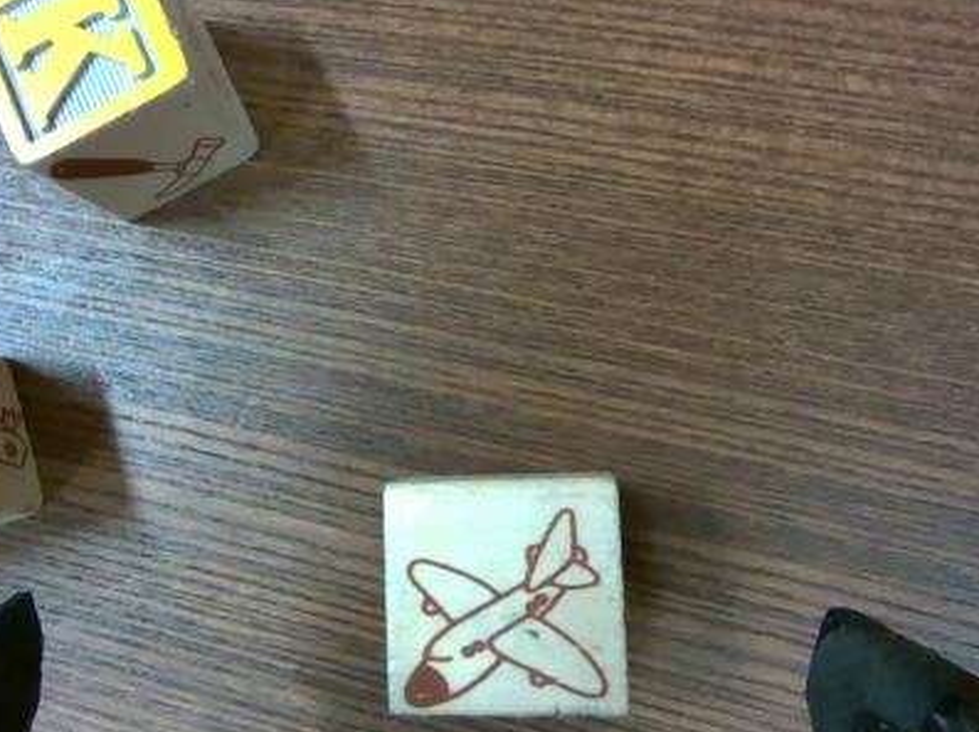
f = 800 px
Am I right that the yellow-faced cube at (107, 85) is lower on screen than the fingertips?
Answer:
no
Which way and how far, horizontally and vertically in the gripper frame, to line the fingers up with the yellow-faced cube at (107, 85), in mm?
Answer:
left 47 / up 59
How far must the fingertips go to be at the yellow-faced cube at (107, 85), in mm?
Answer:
90
